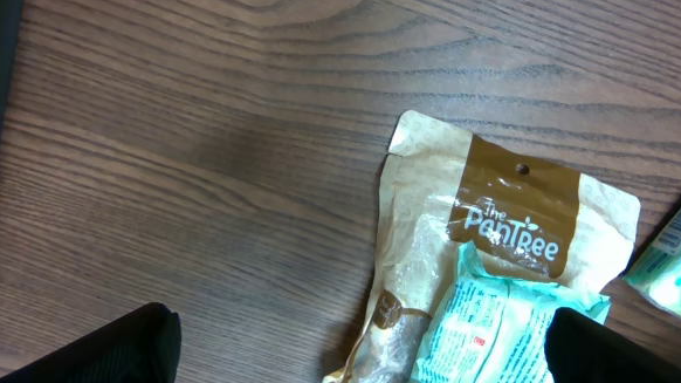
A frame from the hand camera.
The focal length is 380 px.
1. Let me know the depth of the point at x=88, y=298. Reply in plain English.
The point at x=88, y=298 is at a depth of 25.8 cm.
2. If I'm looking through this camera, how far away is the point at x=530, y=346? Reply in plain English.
The camera depth at the point at x=530, y=346 is 18.3 cm.
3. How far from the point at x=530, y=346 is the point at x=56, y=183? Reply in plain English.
The point at x=56, y=183 and the point at x=530, y=346 are 29.0 cm apart.
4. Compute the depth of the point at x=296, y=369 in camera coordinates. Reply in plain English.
The point at x=296, y=369 lies at roughly 26.0 cm from the camera.
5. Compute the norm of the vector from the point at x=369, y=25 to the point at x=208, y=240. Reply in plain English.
The distance from the point at x=369, y=25 to the point at x=208, y=240 is 16.3 cm.
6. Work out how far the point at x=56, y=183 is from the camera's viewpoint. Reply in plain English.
Along the camera's viewing axis, the point at x=56, y=183 is 24.3 cm out.
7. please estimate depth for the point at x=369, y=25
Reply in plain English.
The image puts the point at x=369, y=25 at a depth of 21.3 cm.
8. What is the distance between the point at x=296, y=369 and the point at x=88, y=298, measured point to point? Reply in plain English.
The direct distance between the point at x=296, y=369 and the point at x=88, y=298 works out to 14.7 cm.
